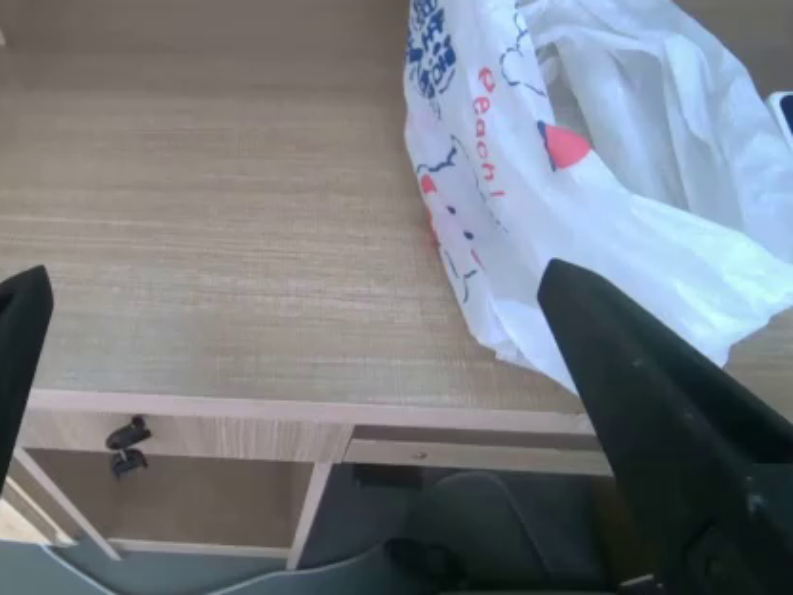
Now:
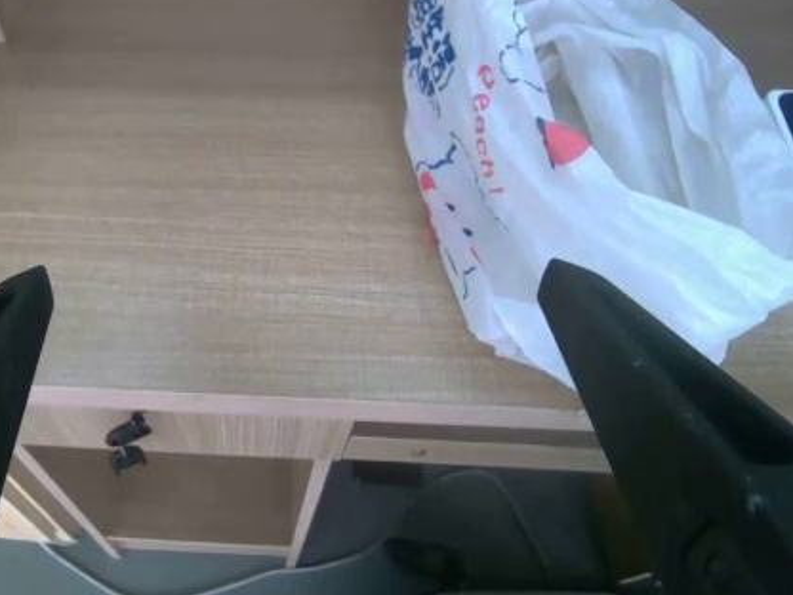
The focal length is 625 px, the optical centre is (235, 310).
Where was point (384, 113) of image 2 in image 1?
[385, 116]
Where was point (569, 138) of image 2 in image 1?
[570, 141]
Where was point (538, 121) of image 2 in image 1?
[539, 124]
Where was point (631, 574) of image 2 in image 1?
[633, 576]
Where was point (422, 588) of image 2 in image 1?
[422, 588]
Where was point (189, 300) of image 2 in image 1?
[190, 303]
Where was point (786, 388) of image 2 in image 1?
[788, 391]
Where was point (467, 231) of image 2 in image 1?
[468, 234]
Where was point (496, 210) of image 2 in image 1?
[497, 213]
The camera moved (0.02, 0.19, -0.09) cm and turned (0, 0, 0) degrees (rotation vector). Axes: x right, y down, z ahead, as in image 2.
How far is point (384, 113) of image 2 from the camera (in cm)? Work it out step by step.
Match in image 1: (385, 116)
Lens distortion: small
With the camera's turn undone = (385, 116) rotated by (0, 0, 0) degrees = (385, 116)
Parallax in y = 116 - 113 = 3 px, too small to triangulate
Depth by eye ≈ 49.8 cm
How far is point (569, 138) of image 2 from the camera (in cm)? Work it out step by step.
Match in image 1: (570, 141)
Lens distortion: small
With the camera's turn undone = (570, 141) rotated by (0, 0, 0) degrees = (570, 141)
Parallax in y = 141 - 138 = 3 px, too small to triangulate
Depth by eye ≈ 30.1 cm
